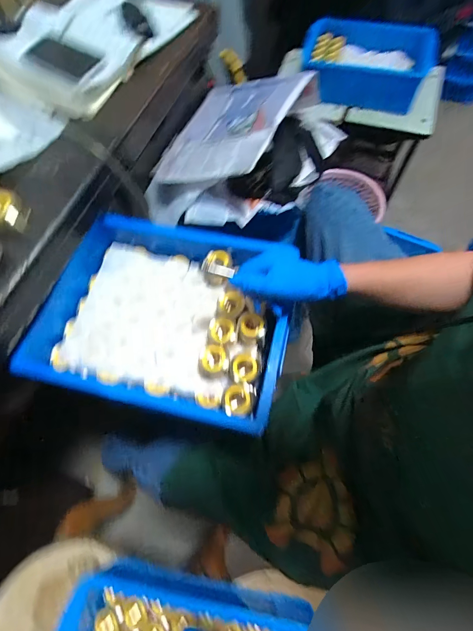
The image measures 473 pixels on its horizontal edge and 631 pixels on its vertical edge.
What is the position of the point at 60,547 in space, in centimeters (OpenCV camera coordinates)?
(-29.8, 39.4, 52.9)

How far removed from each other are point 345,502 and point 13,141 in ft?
2.146

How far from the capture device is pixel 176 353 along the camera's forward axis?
46.1cm

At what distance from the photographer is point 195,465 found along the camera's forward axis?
517 millimetres

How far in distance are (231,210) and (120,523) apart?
891 millimetres

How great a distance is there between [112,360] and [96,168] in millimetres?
275

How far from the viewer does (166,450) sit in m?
0.538

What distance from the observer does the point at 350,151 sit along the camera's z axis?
1217 millimetres

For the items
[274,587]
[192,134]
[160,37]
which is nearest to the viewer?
[274,587]

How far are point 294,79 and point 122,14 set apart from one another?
0.346 m

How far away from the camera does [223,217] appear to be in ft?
2.118

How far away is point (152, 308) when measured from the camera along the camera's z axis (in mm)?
491

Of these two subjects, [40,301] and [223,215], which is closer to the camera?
[40,301]

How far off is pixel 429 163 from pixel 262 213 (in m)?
1.169

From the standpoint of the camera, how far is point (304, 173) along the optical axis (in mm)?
676

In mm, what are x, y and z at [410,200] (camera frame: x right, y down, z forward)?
(767, -509, 1374)

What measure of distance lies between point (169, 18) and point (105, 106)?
215mm

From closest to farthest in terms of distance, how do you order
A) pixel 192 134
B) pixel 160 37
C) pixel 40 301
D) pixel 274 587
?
pixel 40 301, pixel 274 587, pixel 160 37, pixel 192 134

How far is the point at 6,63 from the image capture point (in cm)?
53.2

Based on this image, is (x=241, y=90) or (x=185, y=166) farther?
(x=241, y=90)

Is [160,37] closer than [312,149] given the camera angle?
Yes

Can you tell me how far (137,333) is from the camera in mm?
472

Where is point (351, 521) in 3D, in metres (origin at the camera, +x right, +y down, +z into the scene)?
(0.135, 0.242, 0.366)
